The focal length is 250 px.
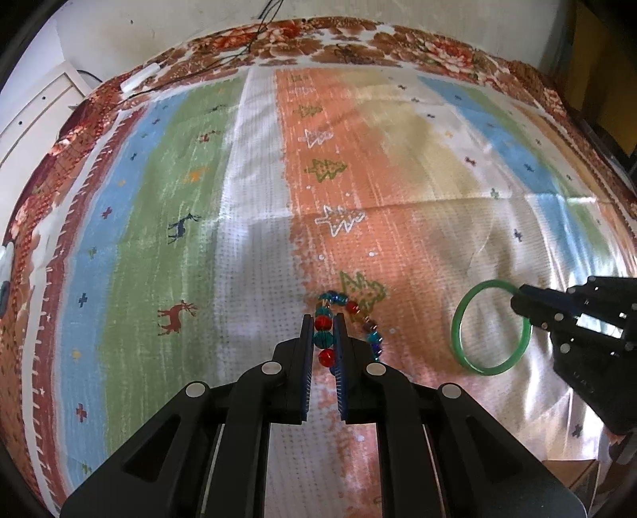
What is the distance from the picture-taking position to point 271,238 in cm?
19.2

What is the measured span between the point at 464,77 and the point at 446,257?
674 millimetres

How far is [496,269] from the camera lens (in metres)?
0.182

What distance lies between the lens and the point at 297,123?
0.277 metres

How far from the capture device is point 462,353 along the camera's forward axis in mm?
147

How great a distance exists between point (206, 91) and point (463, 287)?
52.1 cm

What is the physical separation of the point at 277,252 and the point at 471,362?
17.1 cm

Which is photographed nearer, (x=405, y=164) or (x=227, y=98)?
(x=405, y=164)

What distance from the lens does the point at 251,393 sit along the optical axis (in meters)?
0.063

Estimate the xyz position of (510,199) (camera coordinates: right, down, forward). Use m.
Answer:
(0.226, -0.077, 0.223)

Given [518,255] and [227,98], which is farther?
[227,98]

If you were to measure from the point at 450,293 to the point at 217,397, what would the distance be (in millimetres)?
174

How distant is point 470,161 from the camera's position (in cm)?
25.1

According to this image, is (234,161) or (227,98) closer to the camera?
(234,161)

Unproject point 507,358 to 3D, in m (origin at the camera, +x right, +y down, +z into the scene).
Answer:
(0.149, 0.076, 0.145)

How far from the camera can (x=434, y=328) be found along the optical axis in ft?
0.529

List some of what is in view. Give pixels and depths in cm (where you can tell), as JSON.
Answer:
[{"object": "bangle", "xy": [462, 331]}, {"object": "white strip", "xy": [141, 78]}, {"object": "striped patterned cloth", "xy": [247, 247], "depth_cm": 18.7}]

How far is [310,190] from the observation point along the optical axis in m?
0.219
